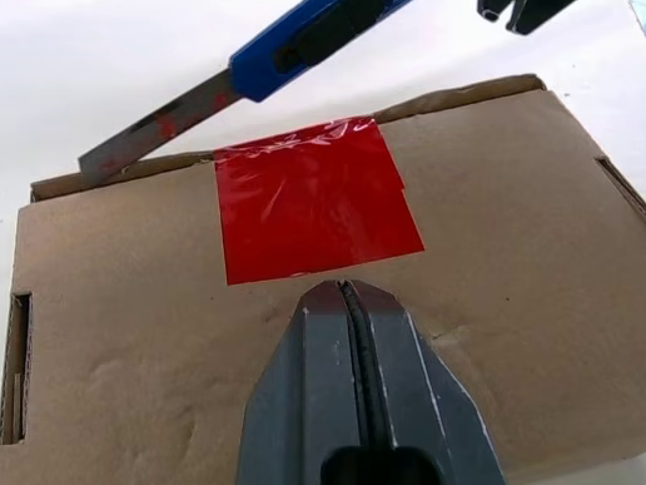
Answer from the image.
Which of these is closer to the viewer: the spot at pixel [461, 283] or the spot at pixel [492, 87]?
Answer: spot at pixel [461, 283]
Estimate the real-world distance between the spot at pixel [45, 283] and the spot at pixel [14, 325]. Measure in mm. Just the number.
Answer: 11
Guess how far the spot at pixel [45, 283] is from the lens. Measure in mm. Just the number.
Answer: 113
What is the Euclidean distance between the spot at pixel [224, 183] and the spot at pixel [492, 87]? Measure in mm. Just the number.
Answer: 83
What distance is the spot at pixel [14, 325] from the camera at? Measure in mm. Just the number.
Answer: 108
